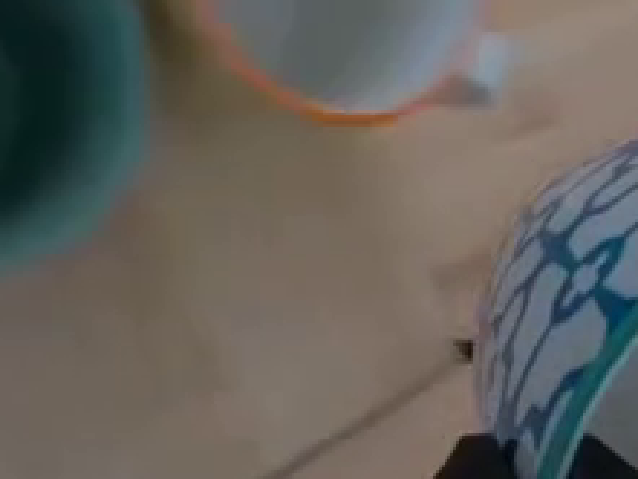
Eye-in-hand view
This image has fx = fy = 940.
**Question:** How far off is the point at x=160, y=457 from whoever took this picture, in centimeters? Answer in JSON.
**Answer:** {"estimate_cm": 33.6}

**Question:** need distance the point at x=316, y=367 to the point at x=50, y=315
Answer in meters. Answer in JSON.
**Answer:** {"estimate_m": 0.099}

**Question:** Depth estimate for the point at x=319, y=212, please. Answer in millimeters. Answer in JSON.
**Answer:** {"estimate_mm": 359}

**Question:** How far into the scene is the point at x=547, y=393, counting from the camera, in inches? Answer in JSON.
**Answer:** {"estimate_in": 3.6}

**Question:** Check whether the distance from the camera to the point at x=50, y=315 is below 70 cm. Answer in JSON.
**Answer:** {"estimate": true}

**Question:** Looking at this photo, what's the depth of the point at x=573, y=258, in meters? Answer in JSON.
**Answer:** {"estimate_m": 0.106}

